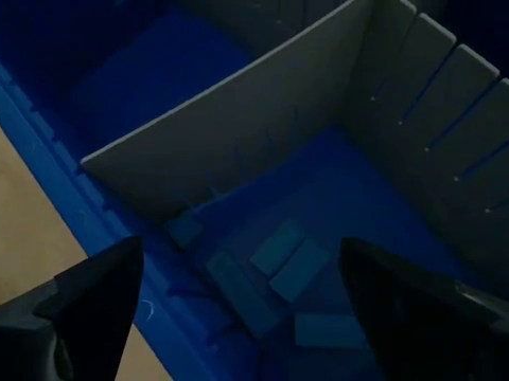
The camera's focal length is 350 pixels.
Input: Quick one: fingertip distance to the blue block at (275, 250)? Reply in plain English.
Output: Something like 10.2 in.
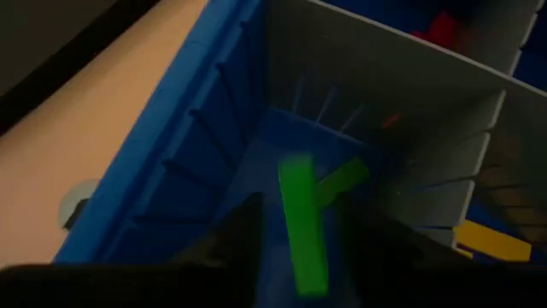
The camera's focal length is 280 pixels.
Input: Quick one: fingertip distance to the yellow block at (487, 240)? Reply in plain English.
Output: Something like 12.4 in.
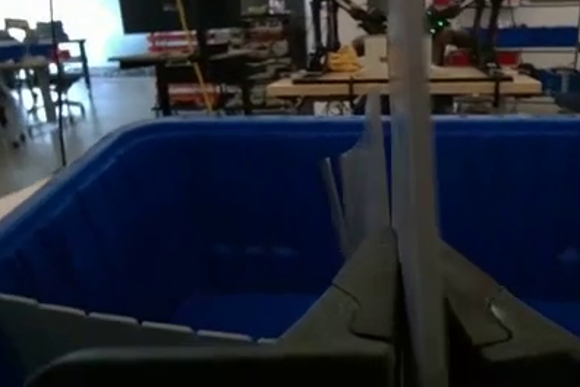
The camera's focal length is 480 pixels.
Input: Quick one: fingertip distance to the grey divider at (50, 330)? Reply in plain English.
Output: Something like 9.7 in.
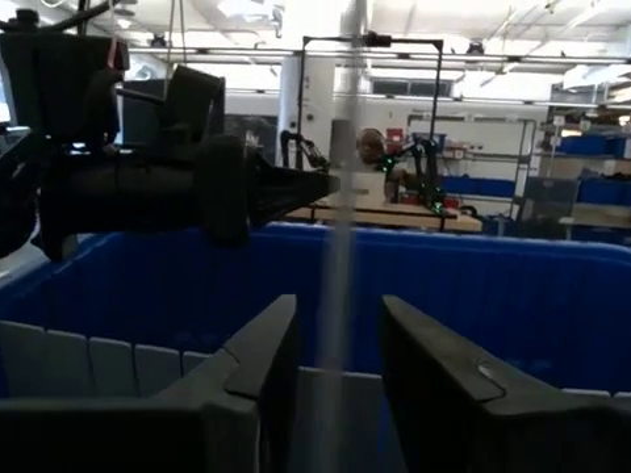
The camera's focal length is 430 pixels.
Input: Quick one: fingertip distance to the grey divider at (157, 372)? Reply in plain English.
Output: Something like 7.7 in.
